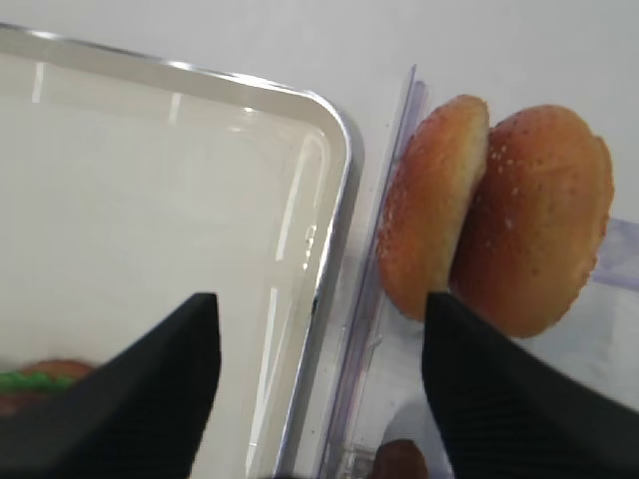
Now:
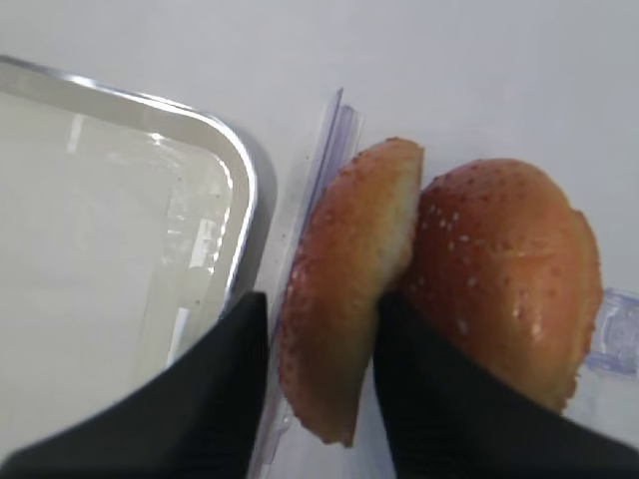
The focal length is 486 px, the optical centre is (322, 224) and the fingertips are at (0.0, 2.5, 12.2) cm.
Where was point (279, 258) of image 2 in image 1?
[367, 210]
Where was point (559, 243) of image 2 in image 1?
[578, 157]
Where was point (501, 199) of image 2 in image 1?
[537, 130]
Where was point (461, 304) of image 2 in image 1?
[507, 208]
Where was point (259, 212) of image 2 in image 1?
[350, 170]
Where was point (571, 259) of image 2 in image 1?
[588, 168]
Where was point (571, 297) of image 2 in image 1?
[588, 194]
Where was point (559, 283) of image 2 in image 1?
[578, 184]
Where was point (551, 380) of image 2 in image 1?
[576, 256]
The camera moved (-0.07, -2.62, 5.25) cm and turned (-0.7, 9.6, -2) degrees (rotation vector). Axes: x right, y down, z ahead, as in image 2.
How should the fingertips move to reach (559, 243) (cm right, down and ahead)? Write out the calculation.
Match in image 1: (578, 157)
Lens distortion: small
Corrected for the turn = (578, 157) rotated by (0.7, -9.6, 2) degrees = (484, 163)
Shift in y = 163 - 243 = -80 px
Pixels from centre = 163 - 224 = -61 px
Depth = (focal length · move down - pixels from centre · move ahead) / shift = (486 · (-2.62) - (-61) · 5.25) / (-80) = (-1273.32 - (-320.25)) / (-80) = -953.07 / (-80) = 11.9 cm
Right of the camera = (x - centre x) · depth / focal length = (559 - 322) · 11.9 / 486 = 5.8 cm
Down from the camera = (y - centre y) · depth / focal length = (243 - 224) · 11.9 / 486 = 0.5 cm
From the fingertips = (right, down, depth) - fingertips = (5.8, 0.5, 11.9) - (0.0, 2.5, 12.2) = (5.8, -2.0, -0.3) cm
Between the fingers? no
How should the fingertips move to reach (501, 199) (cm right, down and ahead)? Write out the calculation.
Match in image 1: (537, 130)
Lens distortion: small
Corrected for the turn = (537, 130) rotated by (0.7, -9.6, 2) degrees = (449, 135)
Shift in y = 135 - 199 = -64 px
Pixels from centre = 135 - 224 = -89 px
Depth = (focal length · move down - pixels from centre · move ahead) / shift = (486 · (-2.62) - (-89) · 5.25) / (-64) = (-1273.32 - (-467.25)) / (-64) = -806.07 / (-64) = 12.6 cm
Right of the camera = (x - centre x) · depth / focal length = (501 - 322) · 12.6 / 486 = 4.6 cm
Down from the camera = (y - centre y) · depth / focal length = (199 - 224) · 12.6 / 486 = -0.6 cm
From the fingertips = (right, down, depth) - fingertips = (4.6, -0.6, 12.6) - (0.0, 2.5, 12.2) = (4.6, -3.1, 0.4) cm
Between the fingers? no
